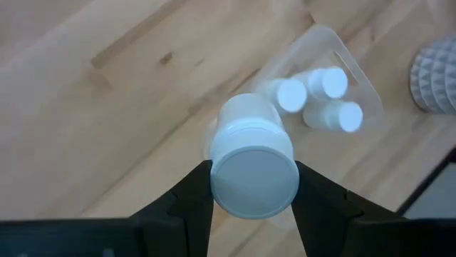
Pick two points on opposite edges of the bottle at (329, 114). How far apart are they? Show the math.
Physical span ≈ 7.6 cm
Edge pixels: (303, 112), (361, 118)
Span in the image = √((361 − 303)² + (118 − 112)²) = 58 px
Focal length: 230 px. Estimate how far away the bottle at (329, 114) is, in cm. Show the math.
Depth = focal length × physical span ÷ span in the image = 230 × 7.6 ÷ 58 = 30.1 cm
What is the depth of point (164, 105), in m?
0.285
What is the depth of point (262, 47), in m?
0.316
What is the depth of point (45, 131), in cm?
25.0
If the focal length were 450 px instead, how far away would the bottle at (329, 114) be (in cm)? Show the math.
Depth = focal length × physical span ÷ span in the image = 450 × 7.6 ÷ 58 = 59.0 cm
